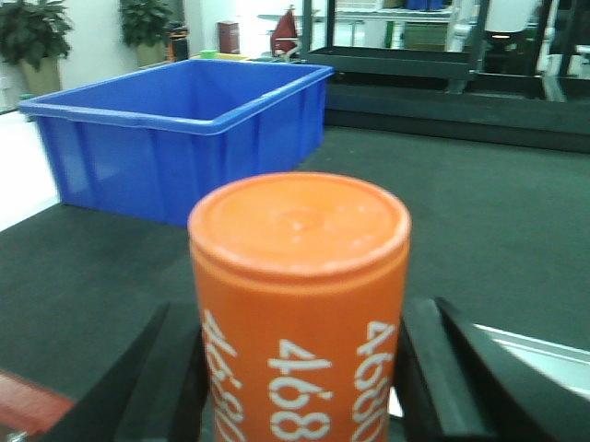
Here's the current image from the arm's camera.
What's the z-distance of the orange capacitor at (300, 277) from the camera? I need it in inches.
3.0 in
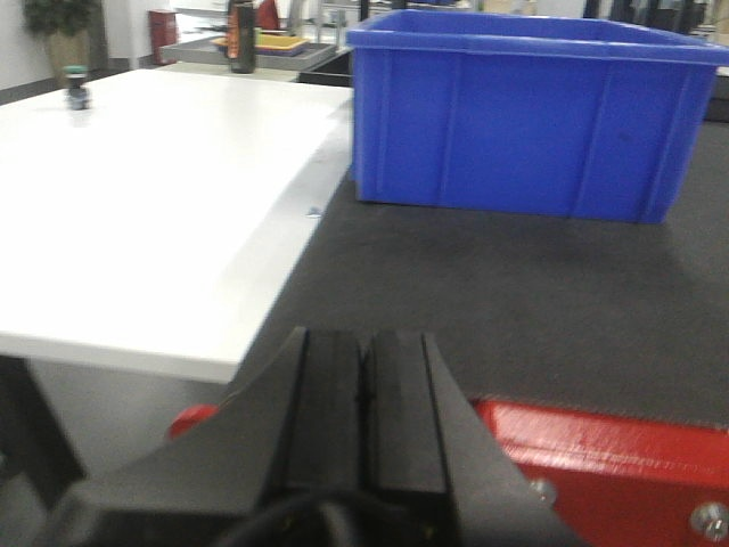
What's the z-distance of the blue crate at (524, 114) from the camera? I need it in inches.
20.8 in
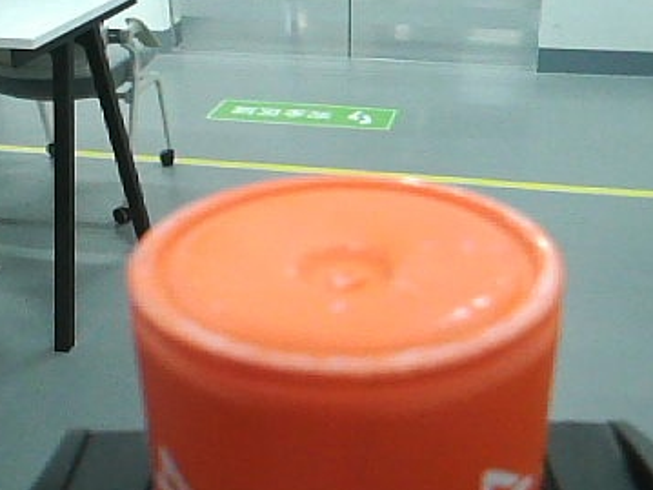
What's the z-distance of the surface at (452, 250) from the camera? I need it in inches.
3.4 in
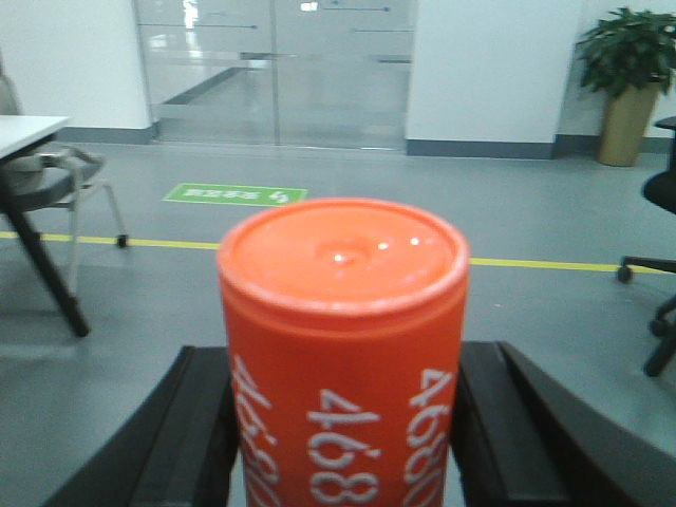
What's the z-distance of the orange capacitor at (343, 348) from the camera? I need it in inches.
3.0 in
